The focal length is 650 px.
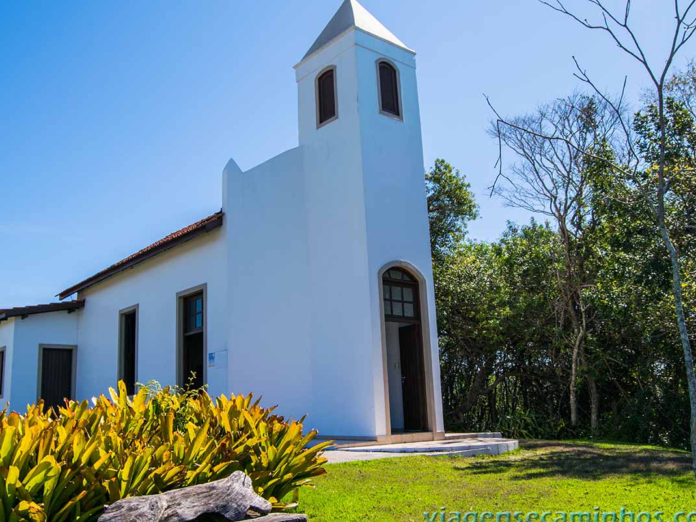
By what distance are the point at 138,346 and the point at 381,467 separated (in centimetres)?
1033

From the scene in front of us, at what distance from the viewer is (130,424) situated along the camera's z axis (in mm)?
4783

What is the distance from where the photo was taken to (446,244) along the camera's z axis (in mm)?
17983

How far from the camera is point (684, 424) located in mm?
13393

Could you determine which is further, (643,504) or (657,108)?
(657,108)

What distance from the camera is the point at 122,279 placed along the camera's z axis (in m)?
17.6

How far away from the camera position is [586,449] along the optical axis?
32.5 ft

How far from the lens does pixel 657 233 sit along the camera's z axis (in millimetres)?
11542

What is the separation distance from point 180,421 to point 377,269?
6.14 meters

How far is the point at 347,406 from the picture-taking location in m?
11.0

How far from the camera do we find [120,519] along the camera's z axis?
365 centimetres

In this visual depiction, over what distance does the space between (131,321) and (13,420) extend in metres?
13.7

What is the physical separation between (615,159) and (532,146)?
71.9 inches

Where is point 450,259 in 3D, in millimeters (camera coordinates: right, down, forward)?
(2565, -42, 16340)

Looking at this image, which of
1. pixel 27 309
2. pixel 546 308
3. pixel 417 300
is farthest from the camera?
pixel 27 309

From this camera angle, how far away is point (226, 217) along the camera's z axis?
44.5 ft

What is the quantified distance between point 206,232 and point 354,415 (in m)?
5.50

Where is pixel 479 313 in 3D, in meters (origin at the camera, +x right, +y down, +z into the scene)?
(3.08, 1.23, 15.36)

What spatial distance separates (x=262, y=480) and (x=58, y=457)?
1.50 m

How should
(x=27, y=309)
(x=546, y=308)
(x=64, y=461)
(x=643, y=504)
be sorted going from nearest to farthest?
1. (x=64, y=461)
2. (x=643, y=504)
3. (x=546, y=308)
4. (x=27, y=309)

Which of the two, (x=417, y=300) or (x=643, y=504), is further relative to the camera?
(x=417, y=300)

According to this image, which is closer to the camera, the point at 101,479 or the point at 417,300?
the point at 101,479

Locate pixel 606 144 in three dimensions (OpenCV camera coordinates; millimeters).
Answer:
(5646, -2543, 14389)
